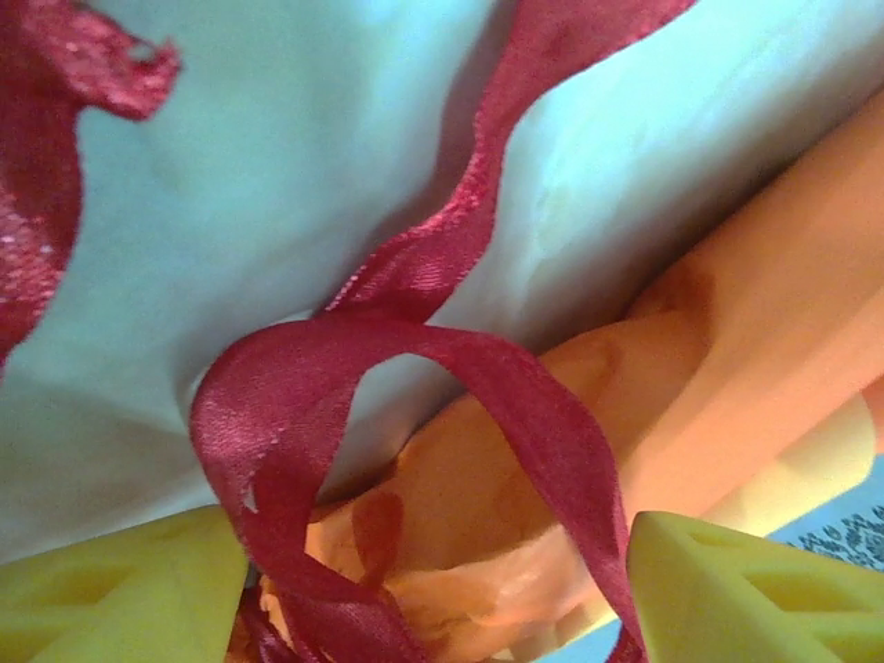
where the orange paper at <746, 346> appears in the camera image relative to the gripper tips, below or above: Above.
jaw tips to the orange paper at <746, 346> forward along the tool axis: 2.9 cm.
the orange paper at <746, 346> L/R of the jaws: Right.
